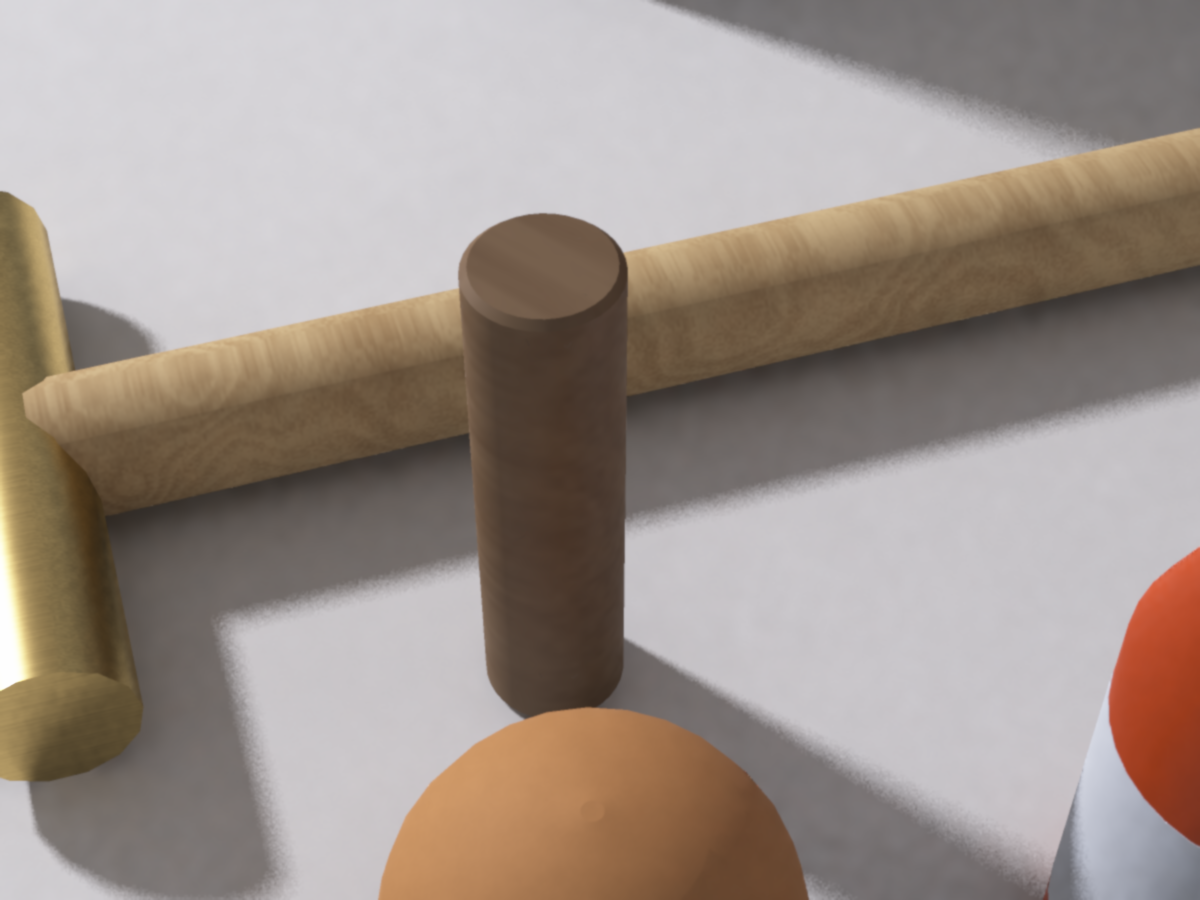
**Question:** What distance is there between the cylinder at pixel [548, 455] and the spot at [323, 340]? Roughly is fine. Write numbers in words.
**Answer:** Eight centimetres.

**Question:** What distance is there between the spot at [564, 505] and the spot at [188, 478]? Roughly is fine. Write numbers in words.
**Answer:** Eight centimetres.

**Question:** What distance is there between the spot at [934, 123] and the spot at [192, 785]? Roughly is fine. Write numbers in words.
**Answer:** Twenty centimetres.

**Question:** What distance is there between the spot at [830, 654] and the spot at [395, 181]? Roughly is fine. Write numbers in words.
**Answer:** Fourteen centimetres.

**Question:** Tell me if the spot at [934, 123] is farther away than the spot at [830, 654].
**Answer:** Yes.

